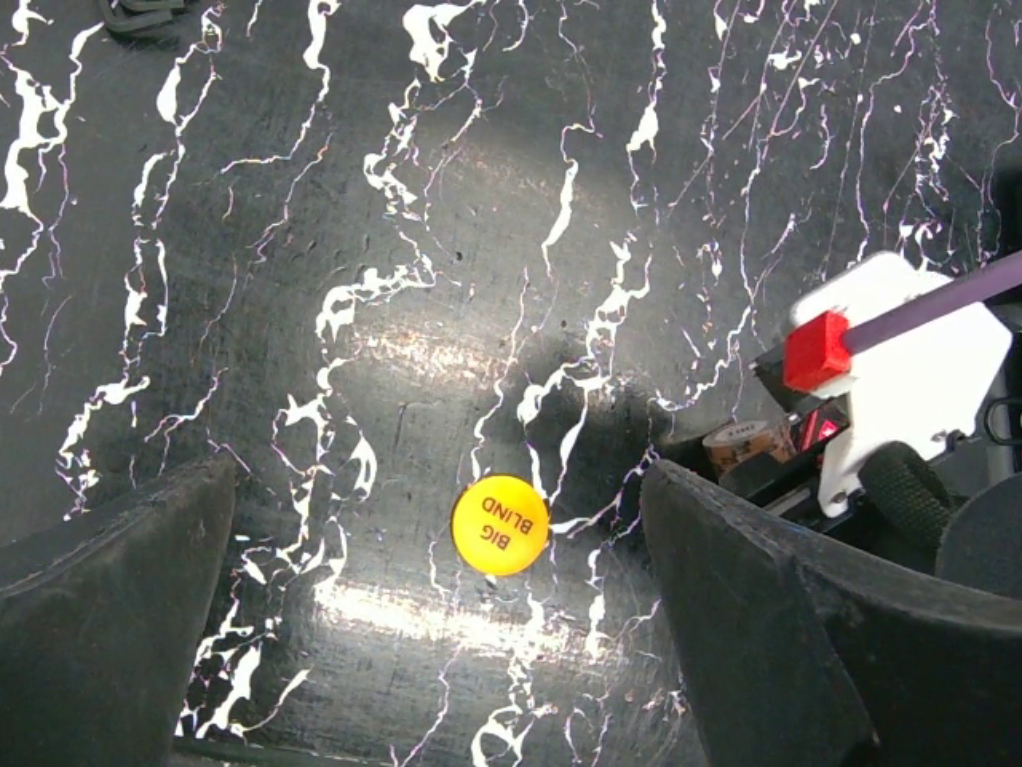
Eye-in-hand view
<question>What does the marker measure across, in inches? Number only.</question>
<answer>1.9</answer>
<question>Quick one: depth of the marker, in inches? Number only.</question>
<answer>13.4</answer>
